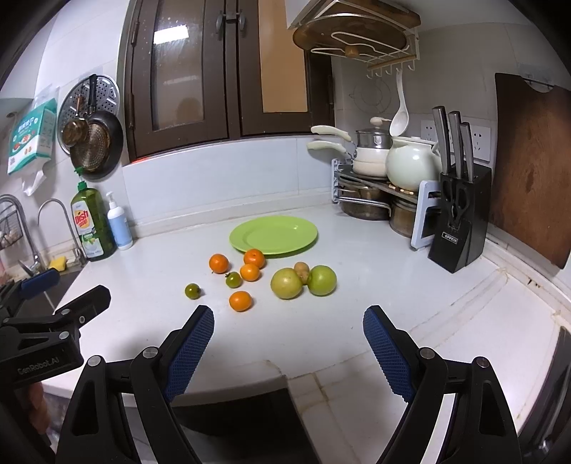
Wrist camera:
Q: Check if pixel (274,164) is closer to camera than pixel (251,399).
A: No B: Yes
A: A
Q: From pixel (409,238), how far is pixel (334,343)?
A: 0.389 meters B: 0.186 meters
A: A
Q: Which is the far one, pixel (263,414) or pixel (343,103)?
A: pixel (263,414) B: pixel (343,103)
A: B
Q: I need to know which is nearer the camera, pixel (334,343) or pixel (409,238).
A: pixel (334,343) B: pixel (409,238)
A: A
Q: Please estimate how far pixel (251,399) lies from pixel (274,164).
A: 0.651 meters B: 0.330 meters C: 0.085 meters D: 0.167 meters
A: A
Q: Where along the depth axis is pixel (454,125), counting from the camera?
A: 0.252 meters B: 0.505 meters
A: A
